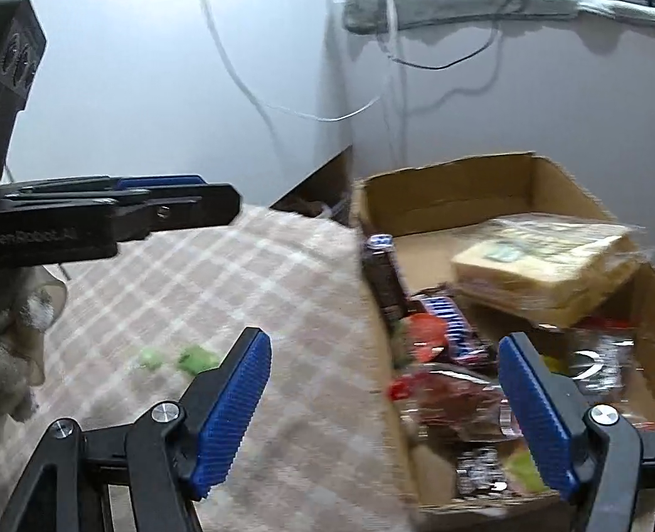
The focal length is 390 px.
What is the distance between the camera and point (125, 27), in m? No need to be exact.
0.38 m.
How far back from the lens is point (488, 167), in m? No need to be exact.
0.31 m.
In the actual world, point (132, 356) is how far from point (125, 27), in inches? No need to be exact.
16 in.
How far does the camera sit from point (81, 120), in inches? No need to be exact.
15 in.
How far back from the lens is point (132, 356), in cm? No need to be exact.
30 cm.
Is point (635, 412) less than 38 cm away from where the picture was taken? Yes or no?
Yes.
